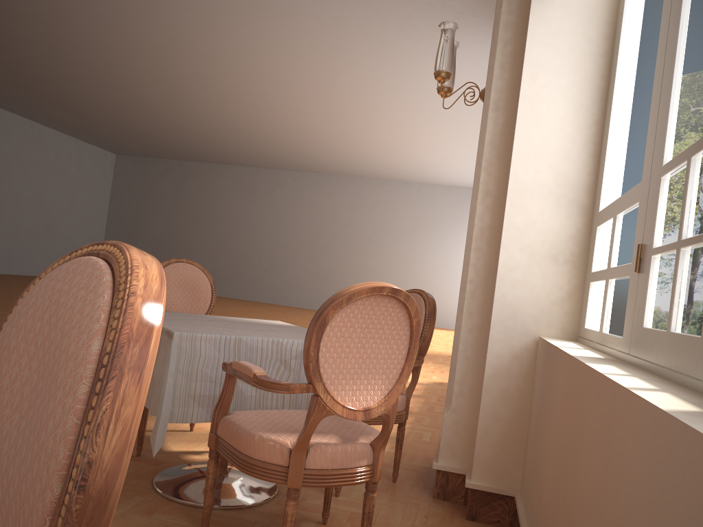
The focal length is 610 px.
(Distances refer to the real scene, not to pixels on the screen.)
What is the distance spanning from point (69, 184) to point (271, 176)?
573 centimetres

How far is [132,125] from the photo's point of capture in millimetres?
14633

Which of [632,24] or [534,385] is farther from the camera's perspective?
[534,385]

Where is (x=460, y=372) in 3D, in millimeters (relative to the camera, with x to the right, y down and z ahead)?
(490, 460, 2743)

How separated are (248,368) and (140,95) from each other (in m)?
11.3

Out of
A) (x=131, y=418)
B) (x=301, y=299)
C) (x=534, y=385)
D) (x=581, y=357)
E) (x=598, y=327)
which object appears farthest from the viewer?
(x=301, y=299)

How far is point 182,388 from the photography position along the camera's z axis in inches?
80.9

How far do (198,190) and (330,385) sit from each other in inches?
701

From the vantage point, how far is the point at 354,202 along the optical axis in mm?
17684

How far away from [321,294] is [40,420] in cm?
1710

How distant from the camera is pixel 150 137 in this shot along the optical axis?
15873mm

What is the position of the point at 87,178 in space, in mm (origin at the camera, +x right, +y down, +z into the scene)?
(-7861, -2766, 18129)

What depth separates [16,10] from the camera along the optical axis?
8270mm

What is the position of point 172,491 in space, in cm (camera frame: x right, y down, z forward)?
(-70, 86, 238)

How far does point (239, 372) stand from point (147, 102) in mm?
11669

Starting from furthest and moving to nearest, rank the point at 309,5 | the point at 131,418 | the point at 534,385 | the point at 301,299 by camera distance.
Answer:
the point at 301,299 > the point at 309,5 > the point at 534,385 > the point at 131,418

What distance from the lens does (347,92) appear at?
32.8ft

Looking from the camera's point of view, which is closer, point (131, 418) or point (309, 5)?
point (131, 418)

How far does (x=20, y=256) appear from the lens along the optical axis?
1590 cm

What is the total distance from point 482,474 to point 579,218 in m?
1.13

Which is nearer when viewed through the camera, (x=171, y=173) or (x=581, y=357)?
(x=581, y=357)

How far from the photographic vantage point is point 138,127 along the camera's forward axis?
14.8m

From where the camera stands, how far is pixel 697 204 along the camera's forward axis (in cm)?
128
